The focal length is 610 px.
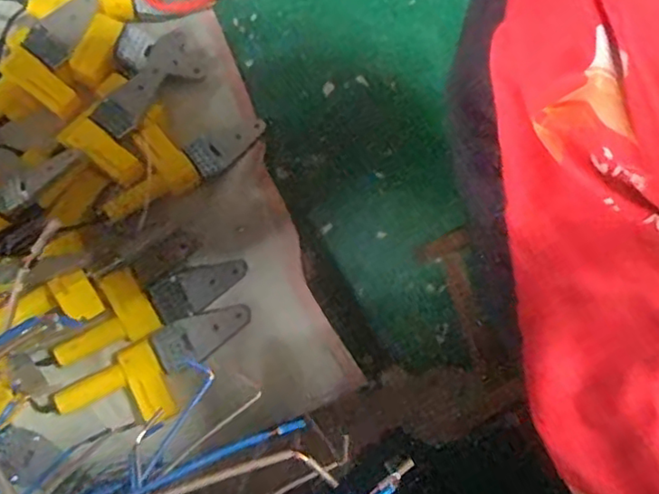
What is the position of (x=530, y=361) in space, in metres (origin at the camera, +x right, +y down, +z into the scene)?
(0.105, 0.060, 0.318)

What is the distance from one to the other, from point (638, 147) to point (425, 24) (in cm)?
80.4

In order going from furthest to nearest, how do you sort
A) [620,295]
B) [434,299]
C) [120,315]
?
[434,299], [120,315], [620,295]

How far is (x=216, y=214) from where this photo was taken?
0.906 metres

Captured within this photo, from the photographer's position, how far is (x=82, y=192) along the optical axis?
864 millimetres

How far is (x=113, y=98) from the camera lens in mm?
897

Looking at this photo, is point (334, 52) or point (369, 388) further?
point (334, 52)

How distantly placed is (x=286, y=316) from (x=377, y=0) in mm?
552

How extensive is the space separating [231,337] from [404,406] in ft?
0.862

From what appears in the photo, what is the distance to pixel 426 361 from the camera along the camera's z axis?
878mm

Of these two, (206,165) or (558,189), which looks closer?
(558,189)

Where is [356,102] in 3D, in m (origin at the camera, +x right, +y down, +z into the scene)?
(0.043, -0.233, 0.981)

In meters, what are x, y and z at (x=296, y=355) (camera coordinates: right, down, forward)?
(-0.047, 0.154, 0.863)

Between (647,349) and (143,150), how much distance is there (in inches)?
30.35

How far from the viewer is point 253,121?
0.956 m

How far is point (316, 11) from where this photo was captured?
1.020 metres

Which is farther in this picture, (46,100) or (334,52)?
(334,52)

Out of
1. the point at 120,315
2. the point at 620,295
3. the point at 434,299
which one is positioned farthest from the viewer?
the point at 434,299

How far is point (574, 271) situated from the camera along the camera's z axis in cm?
30.0

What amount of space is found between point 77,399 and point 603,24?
80.7cm

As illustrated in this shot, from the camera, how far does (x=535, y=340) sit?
314 millimetres

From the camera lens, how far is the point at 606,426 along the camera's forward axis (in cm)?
29.4

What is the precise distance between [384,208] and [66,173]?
1.534 feet
